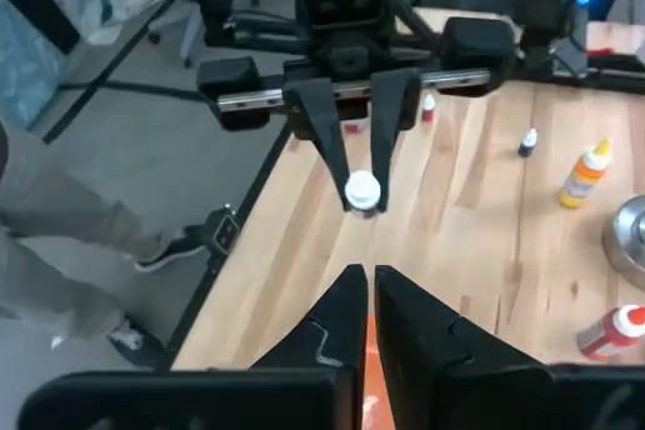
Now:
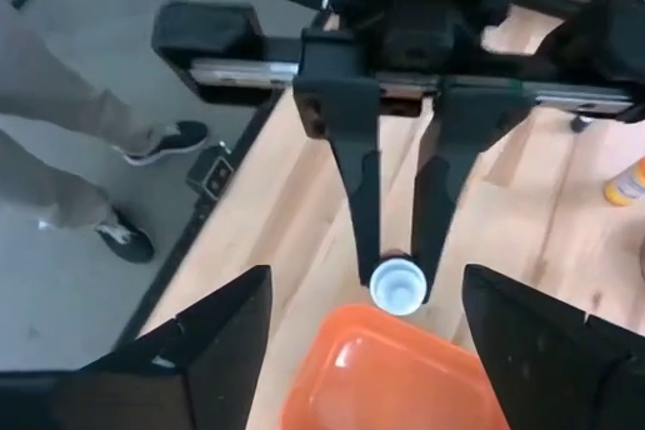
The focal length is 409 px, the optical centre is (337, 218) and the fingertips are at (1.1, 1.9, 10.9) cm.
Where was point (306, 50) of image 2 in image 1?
[287, 74]
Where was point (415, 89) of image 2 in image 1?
[357, 89]
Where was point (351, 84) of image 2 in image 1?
[316, 83]
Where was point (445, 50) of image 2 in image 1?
[365, 57]
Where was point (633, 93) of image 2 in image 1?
[489, 68]
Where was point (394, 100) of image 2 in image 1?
[347, 103]
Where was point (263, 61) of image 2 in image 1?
[261, 90]
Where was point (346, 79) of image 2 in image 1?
[312, 80]
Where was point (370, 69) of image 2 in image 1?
[325, 75]
